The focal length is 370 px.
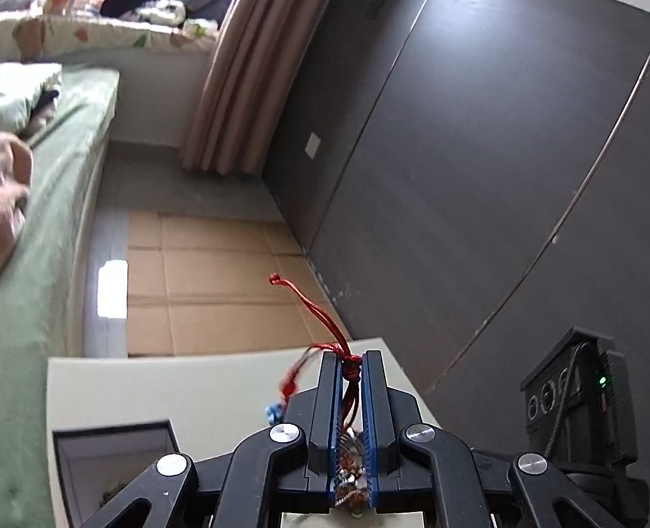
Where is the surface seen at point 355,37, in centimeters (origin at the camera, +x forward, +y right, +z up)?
(123.8, 10.7, 89.4)

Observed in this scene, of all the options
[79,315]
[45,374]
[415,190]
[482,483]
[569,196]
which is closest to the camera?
[482,483]

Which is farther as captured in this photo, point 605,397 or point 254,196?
point 254,196

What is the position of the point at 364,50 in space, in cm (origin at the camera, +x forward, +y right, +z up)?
(118.3, 13.4, 79.2)

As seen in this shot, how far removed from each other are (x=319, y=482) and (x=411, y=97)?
3.572ft

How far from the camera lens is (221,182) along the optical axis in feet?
5.622

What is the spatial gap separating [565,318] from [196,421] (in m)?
0.660

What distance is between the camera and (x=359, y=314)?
1159 millimetres

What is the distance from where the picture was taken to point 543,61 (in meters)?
0.620

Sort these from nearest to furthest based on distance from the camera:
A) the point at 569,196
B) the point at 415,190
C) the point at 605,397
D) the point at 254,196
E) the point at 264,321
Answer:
the point at 605,397 < the point at 569,196 < the point at 415,190 < the point at 264,321 < the point at 254,196

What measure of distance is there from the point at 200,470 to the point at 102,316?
3.273ft

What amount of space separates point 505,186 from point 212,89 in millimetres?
1245

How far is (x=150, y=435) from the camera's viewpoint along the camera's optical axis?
259 millimetres

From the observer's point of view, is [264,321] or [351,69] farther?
[351,69]

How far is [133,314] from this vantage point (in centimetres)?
92.9

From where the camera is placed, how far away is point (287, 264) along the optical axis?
1393mm

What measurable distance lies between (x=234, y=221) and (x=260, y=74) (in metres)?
0.668

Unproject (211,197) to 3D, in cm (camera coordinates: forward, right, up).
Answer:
(157.4, -51.6, 29.9)

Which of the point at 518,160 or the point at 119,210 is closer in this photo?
the point at 518,160

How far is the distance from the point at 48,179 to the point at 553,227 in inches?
38.79

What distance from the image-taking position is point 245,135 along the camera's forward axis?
1659 millimetres

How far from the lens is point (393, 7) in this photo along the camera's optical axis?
1.048 meters

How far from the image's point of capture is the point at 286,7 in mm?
1270
